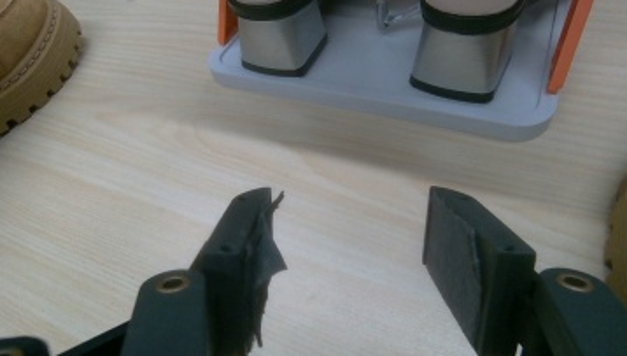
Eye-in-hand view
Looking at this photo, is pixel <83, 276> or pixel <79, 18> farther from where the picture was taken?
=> Pixel <79, 18>
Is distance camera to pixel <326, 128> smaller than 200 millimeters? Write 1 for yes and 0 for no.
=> 0
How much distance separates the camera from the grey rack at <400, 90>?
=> 243 millimeters
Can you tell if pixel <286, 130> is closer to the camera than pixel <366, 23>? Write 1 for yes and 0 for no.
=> 1
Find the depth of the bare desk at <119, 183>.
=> 248 millimeters
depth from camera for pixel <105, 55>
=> 347 millimeters
